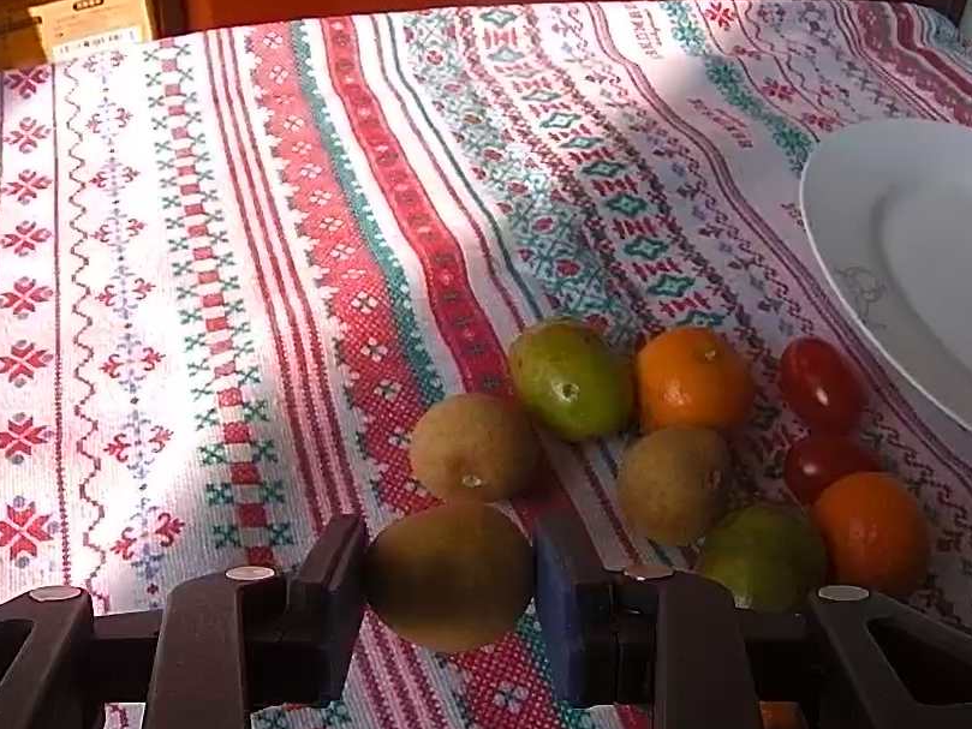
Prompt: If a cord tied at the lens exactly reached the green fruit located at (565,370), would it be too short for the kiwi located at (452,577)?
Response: no

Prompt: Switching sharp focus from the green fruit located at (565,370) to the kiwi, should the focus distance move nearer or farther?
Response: nearer

